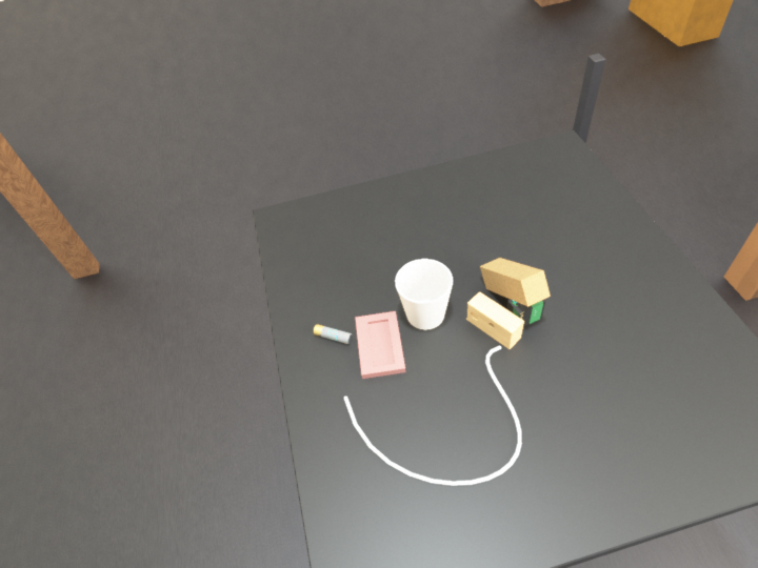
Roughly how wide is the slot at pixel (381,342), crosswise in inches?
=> about 1.4 inches
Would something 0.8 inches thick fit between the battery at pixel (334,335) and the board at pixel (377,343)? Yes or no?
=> no
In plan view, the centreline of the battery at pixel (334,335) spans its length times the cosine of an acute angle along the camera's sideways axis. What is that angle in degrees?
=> about 21°
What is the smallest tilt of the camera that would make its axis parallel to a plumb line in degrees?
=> about 40°
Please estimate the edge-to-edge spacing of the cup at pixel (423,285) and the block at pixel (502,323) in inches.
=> about 1.3 inches
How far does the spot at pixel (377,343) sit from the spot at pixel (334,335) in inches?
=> about 2.9 inches
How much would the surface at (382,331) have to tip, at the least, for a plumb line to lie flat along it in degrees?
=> about 90°
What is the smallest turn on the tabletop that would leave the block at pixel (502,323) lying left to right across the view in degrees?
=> about 46°
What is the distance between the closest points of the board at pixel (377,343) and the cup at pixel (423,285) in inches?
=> about 0.7 inches
